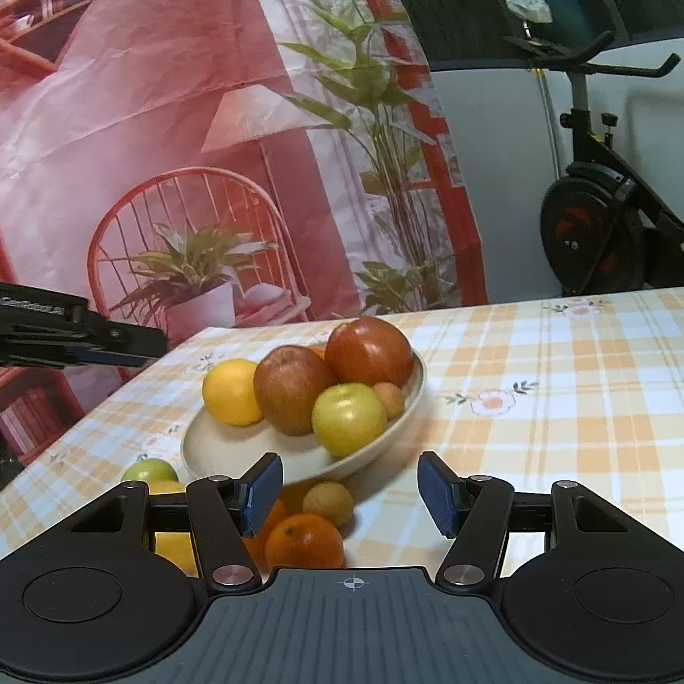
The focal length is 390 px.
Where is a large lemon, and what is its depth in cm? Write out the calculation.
Pixel: (228, 385)
Endpoints: (227, 359), (234, 425)
Span in the image = √((234 - 227)² + (425 - 359)²) = 66 px
Actual span ≈ 5.5 cm
Depth = focal length · actual span / span in the image = 390 · 5.5 / 66 = 32.5 cm
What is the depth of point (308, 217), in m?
0.775
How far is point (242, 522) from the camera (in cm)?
9.3
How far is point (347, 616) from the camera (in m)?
0.049
